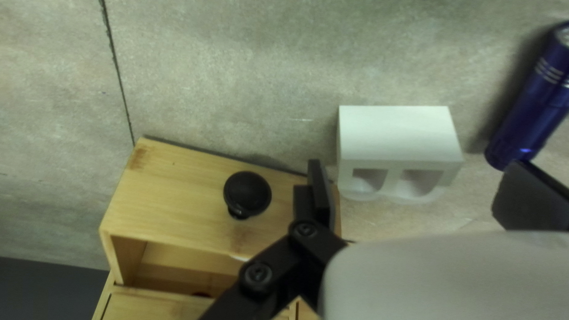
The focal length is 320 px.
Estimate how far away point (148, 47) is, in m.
0.168
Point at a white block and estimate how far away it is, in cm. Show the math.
Location: (400, 155)
Edges: (337, 154), (461, 154)
Apparent size = 461 - 337 = 124 px
Real size ≈ 6.5 cm
Distance from the camera = focal length * real size / apparent size = 320 * 6.5 / 124 = 16.8 cm
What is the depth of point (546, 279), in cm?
6.9
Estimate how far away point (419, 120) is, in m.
0.183
